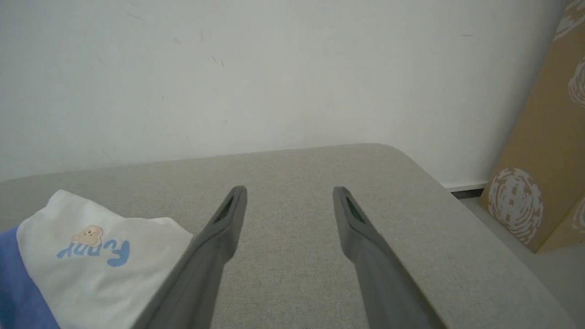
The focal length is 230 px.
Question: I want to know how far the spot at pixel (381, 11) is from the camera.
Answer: 51.2 cm

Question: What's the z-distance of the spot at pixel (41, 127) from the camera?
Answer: 59.2 cm

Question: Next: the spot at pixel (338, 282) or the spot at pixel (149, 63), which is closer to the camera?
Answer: the spot at pixel (338, 282)

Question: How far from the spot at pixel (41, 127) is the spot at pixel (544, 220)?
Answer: 142.3 cm

